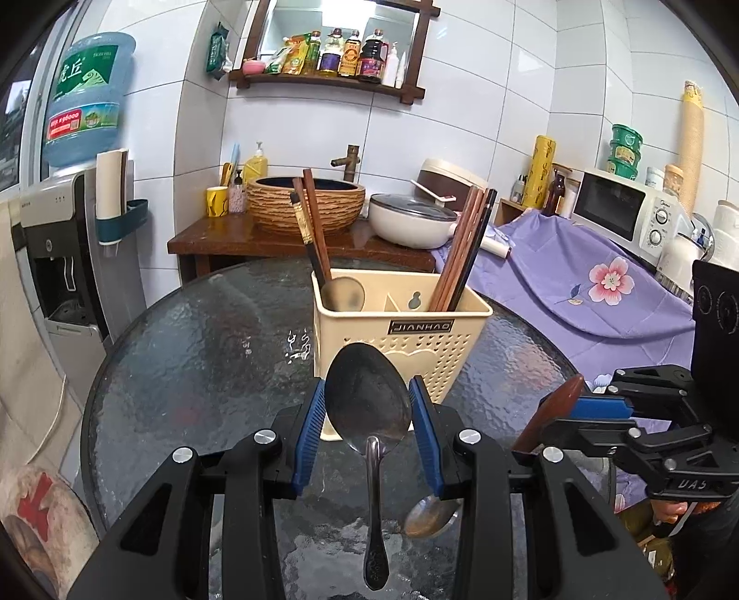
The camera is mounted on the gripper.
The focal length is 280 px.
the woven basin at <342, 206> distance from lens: 75.9cm
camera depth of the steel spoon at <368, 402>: 11.2cm
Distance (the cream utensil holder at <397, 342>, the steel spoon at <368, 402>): 10.0cm
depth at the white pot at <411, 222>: 75.6cm
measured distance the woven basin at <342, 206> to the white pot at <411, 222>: 19.8cm
